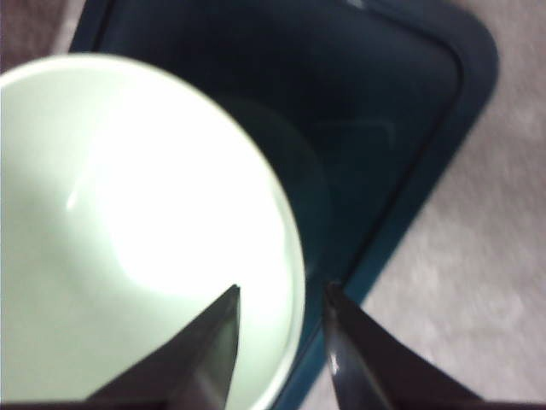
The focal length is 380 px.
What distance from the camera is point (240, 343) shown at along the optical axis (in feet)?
0.47

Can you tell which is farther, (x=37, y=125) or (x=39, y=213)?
(x=39, y=213)

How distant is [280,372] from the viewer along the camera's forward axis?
0.365 feet

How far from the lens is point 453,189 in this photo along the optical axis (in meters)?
0.15

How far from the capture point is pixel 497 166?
0.15 metres

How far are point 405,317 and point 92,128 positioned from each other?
0.14 metres

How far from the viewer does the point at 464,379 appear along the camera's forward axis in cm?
16.5

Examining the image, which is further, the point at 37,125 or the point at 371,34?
the point at 371,34

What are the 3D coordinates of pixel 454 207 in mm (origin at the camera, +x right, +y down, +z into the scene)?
(69, 2, 153)

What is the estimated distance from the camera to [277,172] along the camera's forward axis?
6.30 inches

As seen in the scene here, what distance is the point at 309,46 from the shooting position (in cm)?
15.0

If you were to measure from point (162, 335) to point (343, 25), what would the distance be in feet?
0.45

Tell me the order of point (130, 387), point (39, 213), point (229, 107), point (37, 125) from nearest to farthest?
1. point (130, 387)
2. point (37, 125)
3. point (39, 213)
4. point (229, 107)

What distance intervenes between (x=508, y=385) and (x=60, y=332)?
0.18m

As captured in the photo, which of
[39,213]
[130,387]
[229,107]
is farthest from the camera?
[229,107]

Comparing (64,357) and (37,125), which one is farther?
(64,357)

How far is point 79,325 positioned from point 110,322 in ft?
0.03

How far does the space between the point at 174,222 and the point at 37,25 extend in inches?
4.41

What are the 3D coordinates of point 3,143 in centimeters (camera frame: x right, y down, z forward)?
(-8.3, -1.8, 11.6)

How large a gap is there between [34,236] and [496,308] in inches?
7.05

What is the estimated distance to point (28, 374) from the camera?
0.441 feet

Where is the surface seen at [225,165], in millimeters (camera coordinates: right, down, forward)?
(-19, -14, 135)

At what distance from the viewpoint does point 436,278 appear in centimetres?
15.9
